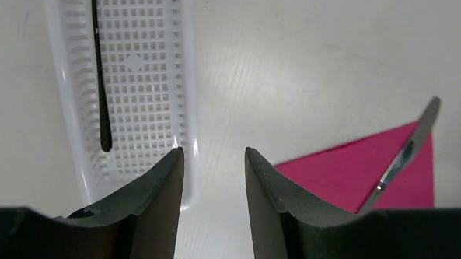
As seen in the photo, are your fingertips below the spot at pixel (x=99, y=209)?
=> no
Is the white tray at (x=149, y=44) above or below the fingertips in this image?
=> above
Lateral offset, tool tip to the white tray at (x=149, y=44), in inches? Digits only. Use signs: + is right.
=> -2.3
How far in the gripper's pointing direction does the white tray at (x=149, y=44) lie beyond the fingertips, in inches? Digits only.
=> 5.6
